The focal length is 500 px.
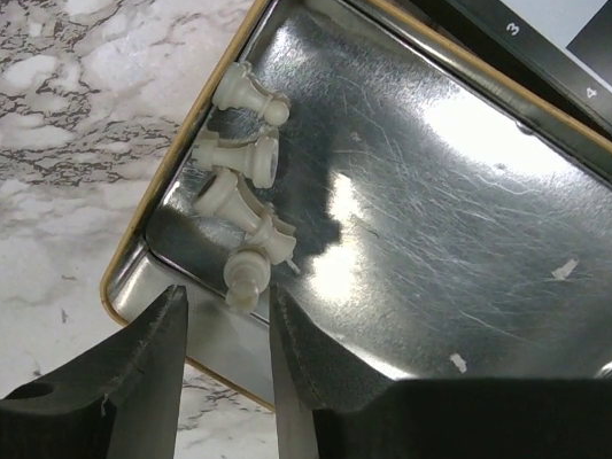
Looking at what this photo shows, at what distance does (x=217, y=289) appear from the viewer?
193mm

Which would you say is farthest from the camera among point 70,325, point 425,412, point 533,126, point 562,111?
point 70,325

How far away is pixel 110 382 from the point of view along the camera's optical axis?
7.4cm

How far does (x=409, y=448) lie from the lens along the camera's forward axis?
0.034m

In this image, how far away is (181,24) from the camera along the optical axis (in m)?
0.163

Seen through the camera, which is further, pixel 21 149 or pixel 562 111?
pixel 21 149

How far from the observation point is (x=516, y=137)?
0.177m

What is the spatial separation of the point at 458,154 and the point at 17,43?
0.521 feet

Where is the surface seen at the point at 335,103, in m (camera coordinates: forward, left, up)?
(0.171, -0.010, 0.043)

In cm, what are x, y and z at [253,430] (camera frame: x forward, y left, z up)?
(22.7, 2.5, -9.3)

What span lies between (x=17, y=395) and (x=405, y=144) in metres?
0.143

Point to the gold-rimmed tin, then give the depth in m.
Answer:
(506, 203), 0.186 m

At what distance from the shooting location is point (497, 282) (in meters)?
0.198

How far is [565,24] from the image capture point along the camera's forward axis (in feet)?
0.498

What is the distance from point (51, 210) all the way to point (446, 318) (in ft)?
0.531

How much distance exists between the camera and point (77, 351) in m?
0.211

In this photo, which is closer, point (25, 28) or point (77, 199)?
point (25, 28)

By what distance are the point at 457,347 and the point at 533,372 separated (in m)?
0.034
